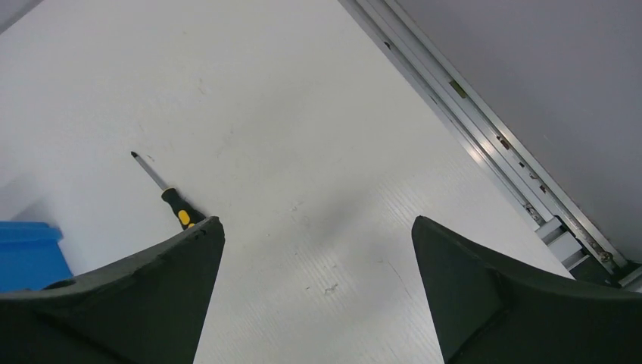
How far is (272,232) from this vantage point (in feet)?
1.184

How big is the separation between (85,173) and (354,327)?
370 millimetres

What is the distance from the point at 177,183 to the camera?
0.383m

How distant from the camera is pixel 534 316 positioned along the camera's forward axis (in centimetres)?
6.6

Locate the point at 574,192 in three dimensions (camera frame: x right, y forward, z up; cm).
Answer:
(25.7, 32.8, -0.8)

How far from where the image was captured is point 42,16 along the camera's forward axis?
45.0 centimetres

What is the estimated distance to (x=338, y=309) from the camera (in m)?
0.341

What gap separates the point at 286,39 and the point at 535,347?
40.0 centimetres

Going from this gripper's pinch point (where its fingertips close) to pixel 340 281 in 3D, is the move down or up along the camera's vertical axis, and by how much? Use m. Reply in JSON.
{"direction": "down", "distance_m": 0.084}

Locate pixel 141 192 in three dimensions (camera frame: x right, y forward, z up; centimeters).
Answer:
(-21.4, 38.7, -0.9)

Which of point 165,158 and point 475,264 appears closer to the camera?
point 475,264

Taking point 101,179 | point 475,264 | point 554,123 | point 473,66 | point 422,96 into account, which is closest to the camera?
point 475,264

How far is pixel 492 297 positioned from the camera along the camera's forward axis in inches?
3.21

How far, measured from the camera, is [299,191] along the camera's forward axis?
36.5 centimetres

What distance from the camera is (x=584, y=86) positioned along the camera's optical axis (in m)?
0.243

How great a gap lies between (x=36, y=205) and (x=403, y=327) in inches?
18.07

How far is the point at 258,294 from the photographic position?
35.3 centimetres

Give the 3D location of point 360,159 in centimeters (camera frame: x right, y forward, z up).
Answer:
(4.3, 36.2, 2.8)

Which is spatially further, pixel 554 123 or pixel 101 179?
pixel 101 179

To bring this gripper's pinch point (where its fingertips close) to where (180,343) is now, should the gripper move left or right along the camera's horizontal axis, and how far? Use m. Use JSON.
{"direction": "left", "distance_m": 0.044}

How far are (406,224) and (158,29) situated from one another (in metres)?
0.395

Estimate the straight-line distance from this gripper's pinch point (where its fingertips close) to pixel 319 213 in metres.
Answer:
0.209

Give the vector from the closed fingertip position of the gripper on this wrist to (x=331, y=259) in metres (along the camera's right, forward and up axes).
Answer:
(0.012, 0.200, -0.062)

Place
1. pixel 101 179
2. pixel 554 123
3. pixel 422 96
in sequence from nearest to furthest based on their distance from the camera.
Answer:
pixel 554 123 < pixel 422 96 < pixel 101 179

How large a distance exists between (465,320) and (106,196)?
0.424 m

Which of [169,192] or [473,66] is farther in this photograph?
[169,192]

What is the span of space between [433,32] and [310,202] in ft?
0.763
